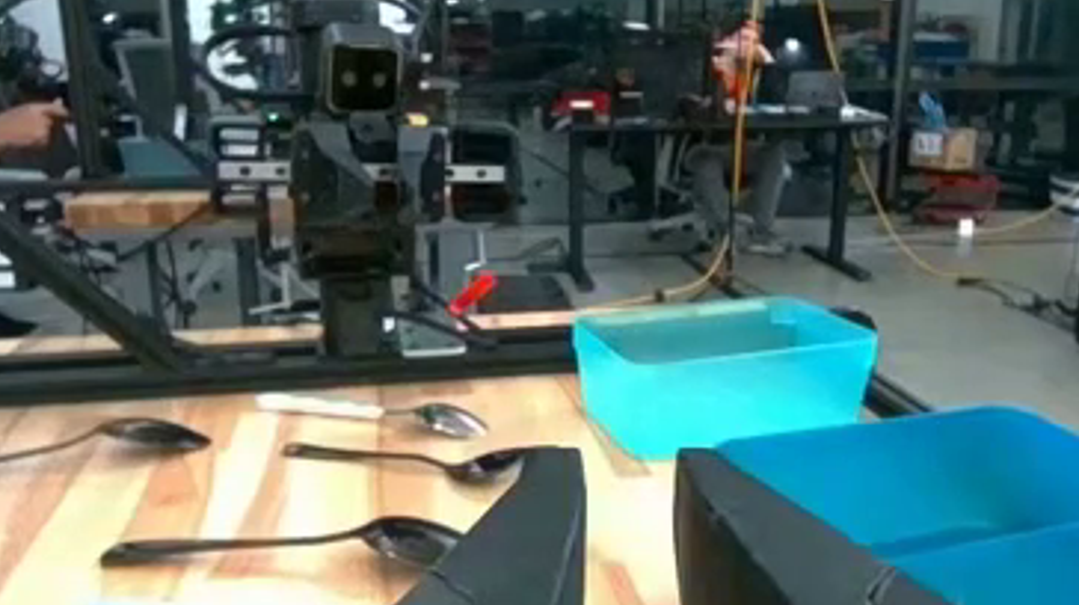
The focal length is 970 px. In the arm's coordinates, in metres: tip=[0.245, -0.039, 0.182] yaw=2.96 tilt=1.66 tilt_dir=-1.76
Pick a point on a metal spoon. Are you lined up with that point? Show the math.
Metal spoon: at (475, 473)
Going straight down, the gripper lands: below the picture
Gap right in the picture ≈ -0.054 m
Gap up in the picture ≈ 0.405 m
Picture right, in the arm's axes = (cos(yaw), sin(yaw)) = (cos(2.96), sin(2.96)) = (-0.984, 0.181)
Picture up, in the arm's axes = (-sin(yaw), cos(yaw)) = (-0.181, -0.984)
Move = gap right · picture right + gap up · picture up = -0.054 · (-0.984, 0.181) + 0.405 · (-0.181, -0.984) = (-0.020, -0.408) m
Target = tip + move = (0.245, -0.039) + (-0.020, -0.408) = (0.225, -0.447) m
Length of the move = √((-0.020)² + (-0.408)²) = 0.408 m
Lined up (within 0.02 m)? 0.408 ≥ 0.02, so no
